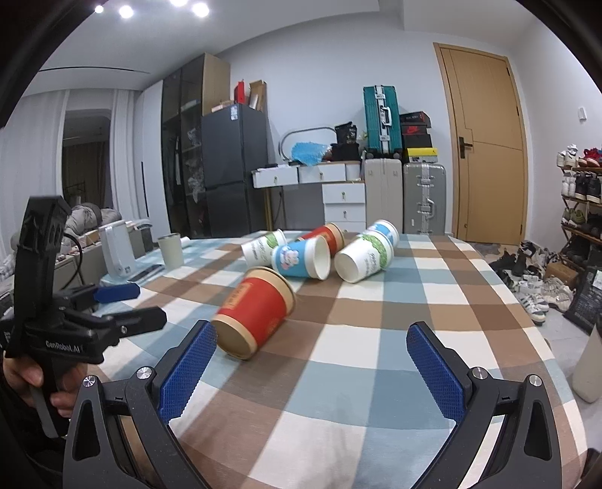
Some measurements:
distance from camera to the surface at (409,233) - 1.8 m
the white kettle near (116,252) distance from viewpoint - 0.7 m
the surface at (331,110) distance to camera - 2.2 m
distance camera to the surface at (216,368) - 0.2 m
est. distance the white kettle near (116,252) to the surface at (216,368) - 0.8 m
